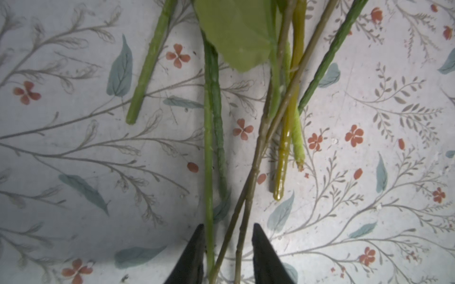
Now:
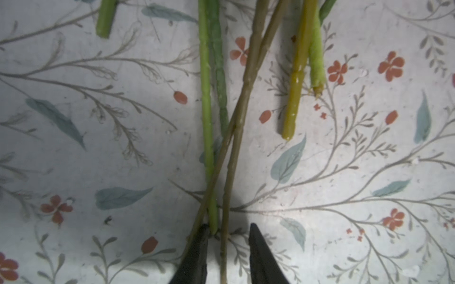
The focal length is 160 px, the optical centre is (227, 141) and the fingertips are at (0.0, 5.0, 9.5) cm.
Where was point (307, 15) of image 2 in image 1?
[289, 111]
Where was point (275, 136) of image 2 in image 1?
[270, 194]
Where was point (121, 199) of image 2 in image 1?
[138, 258]
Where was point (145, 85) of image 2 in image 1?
[164, 159]
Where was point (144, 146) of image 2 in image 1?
[161, 209]
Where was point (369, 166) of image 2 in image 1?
[344, 213]
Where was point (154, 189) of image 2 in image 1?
[168, 247]
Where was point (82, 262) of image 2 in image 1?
out of view
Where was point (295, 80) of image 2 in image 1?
[282, 155]
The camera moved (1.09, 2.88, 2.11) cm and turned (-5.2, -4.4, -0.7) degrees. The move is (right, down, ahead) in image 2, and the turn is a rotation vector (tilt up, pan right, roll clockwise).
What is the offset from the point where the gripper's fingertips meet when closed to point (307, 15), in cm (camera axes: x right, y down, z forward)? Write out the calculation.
In image 1: (289, 111)
Lens distortion: small
With the camera's turn undone = (289, 111) rotated by (5.2, 4.4, 0.7) degrees = (306, 95)
Parallax in y = 95 − 15 = 80 px
Pixels from centre = 95 − 141 = -46 px
Depth = (focal length × move down − pixels from centre × move ahead) ÷ parallax = (160 × 2.88 − (-46) × 2.11) ÷ 80 = (460.8 − (-97.06)) ÷ 80 = 557.86 ÷ 80 = 7.0 cm
Right of the camera ≈ 3.5 cm
Down from the camera ≈ -5.2 cm
Offset = (right, down, depth) − fingertips = (3.5, -5.2, 7.0) − (0.0, 5.0, 9.5) = (3.5, -10.2, -2.5) cm
Between the fingers? no
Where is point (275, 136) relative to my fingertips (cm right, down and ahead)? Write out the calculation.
In image 1: (270, 194)
Lens distortion: small, but non-square pixels can throw off triangulation
Estimated depth ≈ 9.6 cm
Right of the camera = (x − centre x) × depth ÷ focal length = (275 − 227) × 9.6 ÷ 160 = 2.9 cm
Down from the camera = (y − centre y) × depth ÷ focal length = (136 − 141) × 9.6 ÷ 160 = -0.3 cm
Offset = (right, down, depth) − fingertips = (2.9, -0.3, 9.6) − (0.0, 5.0, 9.5) = (2.9, -5.3, 0.1) cm
Between the fingers? no
